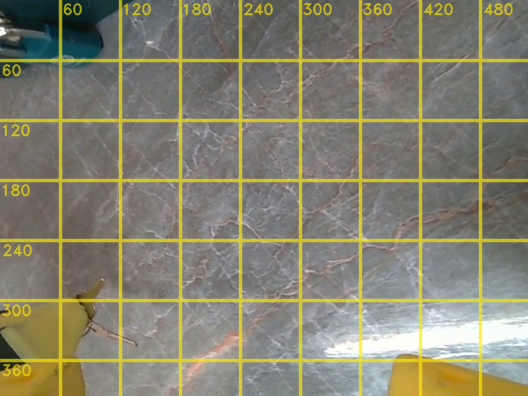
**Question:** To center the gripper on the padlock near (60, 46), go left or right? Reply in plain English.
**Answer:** Left.

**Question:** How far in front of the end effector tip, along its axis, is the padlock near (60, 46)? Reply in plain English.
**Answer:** 11 cm forward.

